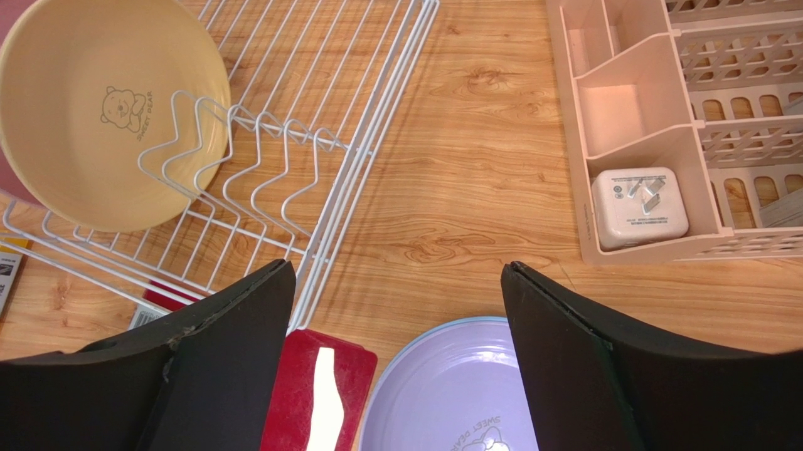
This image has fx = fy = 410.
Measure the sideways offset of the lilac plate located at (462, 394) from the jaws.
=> Should be 0.053 m right.
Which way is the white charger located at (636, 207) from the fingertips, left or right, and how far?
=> Should be 0.179 m right.
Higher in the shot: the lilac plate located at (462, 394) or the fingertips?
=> The fingertips are higher in the shot.
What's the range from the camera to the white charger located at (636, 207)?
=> Somewhere near 0.299 m.
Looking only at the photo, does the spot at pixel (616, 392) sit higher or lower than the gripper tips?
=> The spot at pixel (616, 392) is lower in the photo.
